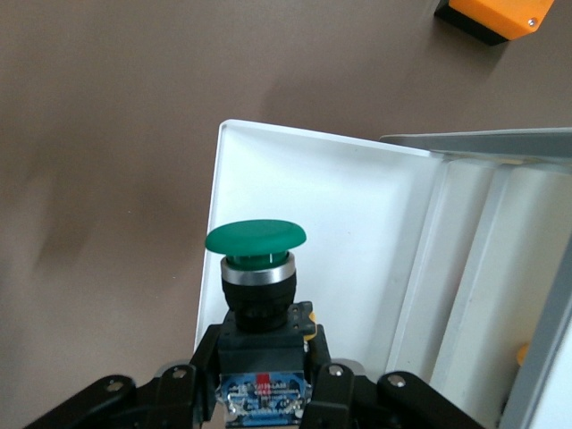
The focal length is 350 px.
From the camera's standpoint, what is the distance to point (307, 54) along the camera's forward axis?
369 millimetres

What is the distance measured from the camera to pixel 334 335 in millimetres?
368

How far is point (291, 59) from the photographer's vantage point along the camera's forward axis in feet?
1.214

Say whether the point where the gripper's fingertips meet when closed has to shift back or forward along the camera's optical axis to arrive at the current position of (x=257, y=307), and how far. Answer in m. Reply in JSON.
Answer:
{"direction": "back", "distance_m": 0.033}

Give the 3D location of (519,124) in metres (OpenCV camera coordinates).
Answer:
(0.267, -0.105, 0.395)

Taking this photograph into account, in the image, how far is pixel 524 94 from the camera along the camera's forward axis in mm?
386

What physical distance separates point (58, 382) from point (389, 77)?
1.876ft

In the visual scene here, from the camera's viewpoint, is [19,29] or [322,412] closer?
[322,412]

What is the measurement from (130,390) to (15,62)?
40.9 centimetres

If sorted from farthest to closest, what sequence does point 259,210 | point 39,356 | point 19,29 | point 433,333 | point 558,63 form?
point 39,356
point 558,63
point 19,29
point 259,210
point 433,333

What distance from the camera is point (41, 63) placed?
362 mm

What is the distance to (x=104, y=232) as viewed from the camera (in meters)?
0.411

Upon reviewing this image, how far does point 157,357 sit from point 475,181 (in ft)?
1.414

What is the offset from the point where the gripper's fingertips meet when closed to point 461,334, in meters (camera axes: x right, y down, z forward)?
(0.128, 0.020, 0.067)

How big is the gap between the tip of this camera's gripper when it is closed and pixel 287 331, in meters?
0.035

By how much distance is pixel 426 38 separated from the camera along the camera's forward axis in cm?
36.7

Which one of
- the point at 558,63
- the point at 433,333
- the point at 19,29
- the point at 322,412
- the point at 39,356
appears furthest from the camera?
the point at 39,356

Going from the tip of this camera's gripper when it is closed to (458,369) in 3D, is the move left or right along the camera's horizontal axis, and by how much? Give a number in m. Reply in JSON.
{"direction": "right", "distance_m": 0.125}

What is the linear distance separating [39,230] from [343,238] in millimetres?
357

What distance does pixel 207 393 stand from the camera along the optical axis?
0.412 feet

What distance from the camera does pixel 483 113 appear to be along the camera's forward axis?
390 mm

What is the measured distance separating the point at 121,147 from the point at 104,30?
0.120m

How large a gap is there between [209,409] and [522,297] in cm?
17.1

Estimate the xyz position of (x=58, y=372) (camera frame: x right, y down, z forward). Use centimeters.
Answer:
(-30.8, 21.0, 45.9)

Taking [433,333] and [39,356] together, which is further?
[39,356]

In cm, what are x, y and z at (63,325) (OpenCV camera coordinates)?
(-28.9, 14.2, 44.1)

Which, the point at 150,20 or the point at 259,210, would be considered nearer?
the point at 259,210
